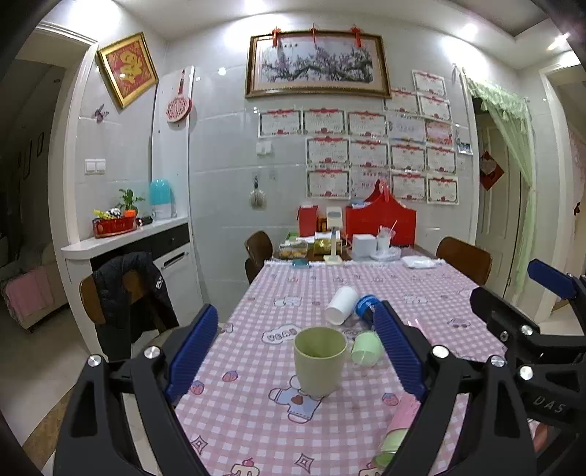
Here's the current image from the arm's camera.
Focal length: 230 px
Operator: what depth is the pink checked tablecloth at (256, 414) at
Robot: 27 cm
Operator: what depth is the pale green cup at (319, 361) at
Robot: 27 cm
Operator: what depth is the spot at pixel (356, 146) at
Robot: 130 cm
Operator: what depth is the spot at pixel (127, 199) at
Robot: 109 cm
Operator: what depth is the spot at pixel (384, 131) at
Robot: 126 cm
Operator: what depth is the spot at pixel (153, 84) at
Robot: 118 cm
